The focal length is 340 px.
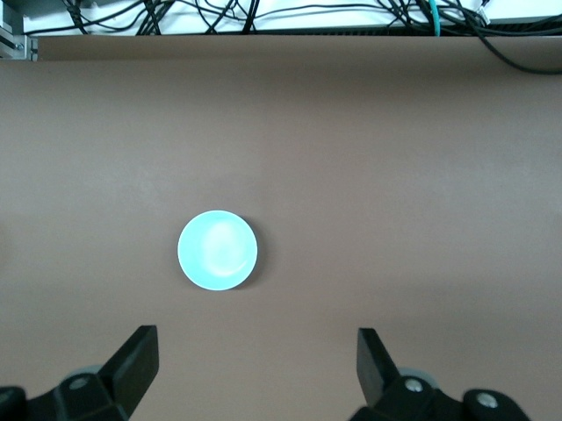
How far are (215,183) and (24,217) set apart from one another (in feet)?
1.076

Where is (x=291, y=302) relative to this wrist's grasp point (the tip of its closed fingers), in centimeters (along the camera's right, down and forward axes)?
(2.5, 8.4, 37.8)

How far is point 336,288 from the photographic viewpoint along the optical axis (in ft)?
1.769

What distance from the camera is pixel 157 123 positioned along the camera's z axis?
1.837ft

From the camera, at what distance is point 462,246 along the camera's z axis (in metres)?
0.534

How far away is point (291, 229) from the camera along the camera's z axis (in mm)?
545

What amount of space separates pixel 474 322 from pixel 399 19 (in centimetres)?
50.1

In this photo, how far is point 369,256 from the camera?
0.539 m

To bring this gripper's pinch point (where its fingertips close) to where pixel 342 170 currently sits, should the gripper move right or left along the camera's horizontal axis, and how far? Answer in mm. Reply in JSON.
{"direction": "right", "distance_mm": 105}

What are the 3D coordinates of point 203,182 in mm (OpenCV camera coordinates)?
(-130, -47, 554)

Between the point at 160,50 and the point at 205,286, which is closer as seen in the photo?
the point at 205,286

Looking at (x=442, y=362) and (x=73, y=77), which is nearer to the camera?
(x=442, y=362)

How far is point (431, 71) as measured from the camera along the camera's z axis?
545 millimetres

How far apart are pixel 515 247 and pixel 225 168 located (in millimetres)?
479

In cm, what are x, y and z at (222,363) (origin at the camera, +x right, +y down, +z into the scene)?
(-9.7, 24.3, 54.2)

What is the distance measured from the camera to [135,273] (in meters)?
0.553

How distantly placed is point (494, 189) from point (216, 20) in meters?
0.532

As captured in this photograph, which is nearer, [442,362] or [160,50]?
[442,362]

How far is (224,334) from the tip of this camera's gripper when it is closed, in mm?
413

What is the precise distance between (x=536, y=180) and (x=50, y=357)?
83.7cm

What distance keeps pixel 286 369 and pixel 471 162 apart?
0.442m

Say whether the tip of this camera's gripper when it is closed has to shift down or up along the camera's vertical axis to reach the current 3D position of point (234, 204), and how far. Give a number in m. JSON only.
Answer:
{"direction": "up", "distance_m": 0.071}

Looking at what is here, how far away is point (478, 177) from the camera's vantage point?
1.762 ft

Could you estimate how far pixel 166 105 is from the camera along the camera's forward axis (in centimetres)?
56.0

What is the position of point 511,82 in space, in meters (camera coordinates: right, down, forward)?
(0.366, -0.209, 0.540)
